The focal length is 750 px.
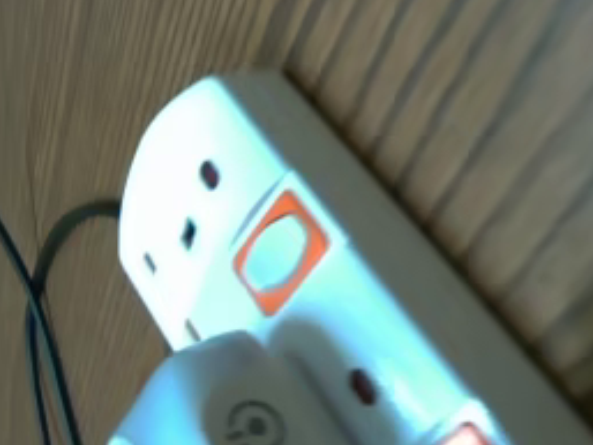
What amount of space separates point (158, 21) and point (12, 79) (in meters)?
0.132

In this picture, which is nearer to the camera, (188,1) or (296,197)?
(296,197)

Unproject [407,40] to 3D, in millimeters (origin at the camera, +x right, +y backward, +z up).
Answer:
(21, -140, 34)

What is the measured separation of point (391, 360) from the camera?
0.127m

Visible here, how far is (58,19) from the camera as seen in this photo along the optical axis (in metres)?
0.267

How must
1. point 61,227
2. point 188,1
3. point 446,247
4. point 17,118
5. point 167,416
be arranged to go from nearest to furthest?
1. point 167,416
2. point 446,247
3. point 188,1
4. point 61,227
5. point 17,118

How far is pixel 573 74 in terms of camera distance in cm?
11.4

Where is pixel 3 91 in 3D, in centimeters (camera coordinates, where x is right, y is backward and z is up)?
(-12.7, -33.1, 5.7)

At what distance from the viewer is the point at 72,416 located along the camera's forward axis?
0.344m

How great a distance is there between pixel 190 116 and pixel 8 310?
278 millimetres

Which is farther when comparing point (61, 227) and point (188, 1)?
point (61, 227)

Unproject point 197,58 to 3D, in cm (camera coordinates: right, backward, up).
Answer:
(-2.6, -19.9, 4.3)

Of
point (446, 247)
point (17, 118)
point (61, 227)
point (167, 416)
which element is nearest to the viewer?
point (167, 416)

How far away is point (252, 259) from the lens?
14.8 centimetres

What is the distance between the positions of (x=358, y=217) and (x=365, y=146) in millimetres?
20

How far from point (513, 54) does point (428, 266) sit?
0.132 feet

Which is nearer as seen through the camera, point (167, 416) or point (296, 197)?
point (167, 416)

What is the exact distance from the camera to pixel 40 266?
1.081 ft

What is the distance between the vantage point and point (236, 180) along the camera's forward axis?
0.497 feet

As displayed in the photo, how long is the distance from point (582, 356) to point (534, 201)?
0.027 m

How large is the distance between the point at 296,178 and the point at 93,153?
0.467ft

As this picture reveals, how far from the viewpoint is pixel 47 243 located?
311mm

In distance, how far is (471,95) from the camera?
13.0cm
